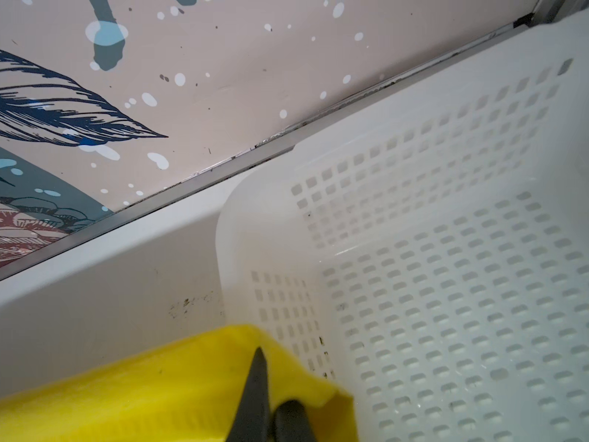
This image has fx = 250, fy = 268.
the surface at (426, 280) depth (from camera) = 208 mm
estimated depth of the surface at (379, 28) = 248 mm
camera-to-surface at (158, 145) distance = 280 mm
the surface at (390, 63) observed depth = 285 mm
